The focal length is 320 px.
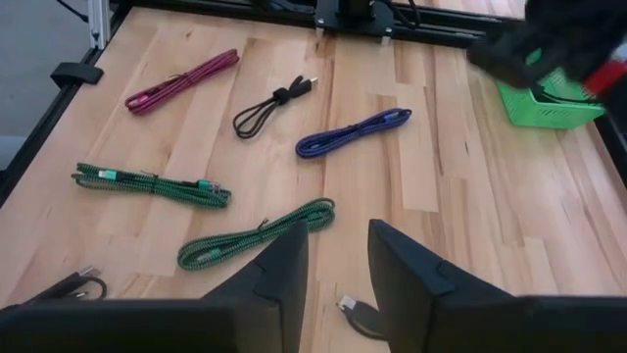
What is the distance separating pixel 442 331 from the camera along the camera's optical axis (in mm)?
61

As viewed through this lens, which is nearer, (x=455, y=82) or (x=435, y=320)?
(x=435, y=320)

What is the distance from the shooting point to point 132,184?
0.343 metres

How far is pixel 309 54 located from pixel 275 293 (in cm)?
47.8

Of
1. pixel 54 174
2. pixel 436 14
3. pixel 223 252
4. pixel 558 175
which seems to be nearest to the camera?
pixel 223 252

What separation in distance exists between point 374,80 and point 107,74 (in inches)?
14.82

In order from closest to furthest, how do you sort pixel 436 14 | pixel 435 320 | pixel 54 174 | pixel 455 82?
pixel 435 320 → pixel 54 174 → pixel 455 82 → pixel 436 14

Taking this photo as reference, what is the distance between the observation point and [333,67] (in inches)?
18.76

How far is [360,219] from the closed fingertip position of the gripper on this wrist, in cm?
25.1

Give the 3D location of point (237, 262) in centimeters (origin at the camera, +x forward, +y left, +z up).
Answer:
(32.1, 7.4, -8.4)

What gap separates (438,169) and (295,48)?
0.919 ft

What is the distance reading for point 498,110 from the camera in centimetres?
45.9

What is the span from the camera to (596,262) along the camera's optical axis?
1.153ft

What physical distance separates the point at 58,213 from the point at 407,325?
0.386 meters

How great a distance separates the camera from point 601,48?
0.798 feet

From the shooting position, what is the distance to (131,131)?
39.0 cm

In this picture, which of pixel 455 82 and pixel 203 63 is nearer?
pixel 203 63

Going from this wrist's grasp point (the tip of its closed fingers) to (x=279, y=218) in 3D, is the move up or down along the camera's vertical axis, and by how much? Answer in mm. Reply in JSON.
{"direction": "down", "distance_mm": 23}

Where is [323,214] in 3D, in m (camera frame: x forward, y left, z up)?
(0.343, -0.014, -0.038)

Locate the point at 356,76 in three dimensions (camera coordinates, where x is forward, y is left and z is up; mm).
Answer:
(470, -67, 151)

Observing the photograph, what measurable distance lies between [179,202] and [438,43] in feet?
1.527

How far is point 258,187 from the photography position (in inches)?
14.37

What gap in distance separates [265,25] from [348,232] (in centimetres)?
37.0

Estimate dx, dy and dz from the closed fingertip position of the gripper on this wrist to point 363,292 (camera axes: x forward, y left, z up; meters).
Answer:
(0.206, -0.042, -0.094)

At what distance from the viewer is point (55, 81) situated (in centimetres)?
42.4

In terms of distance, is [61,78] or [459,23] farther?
[459,23]

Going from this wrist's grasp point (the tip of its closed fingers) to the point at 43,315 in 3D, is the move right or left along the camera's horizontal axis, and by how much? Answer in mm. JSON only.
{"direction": "left", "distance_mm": 40}
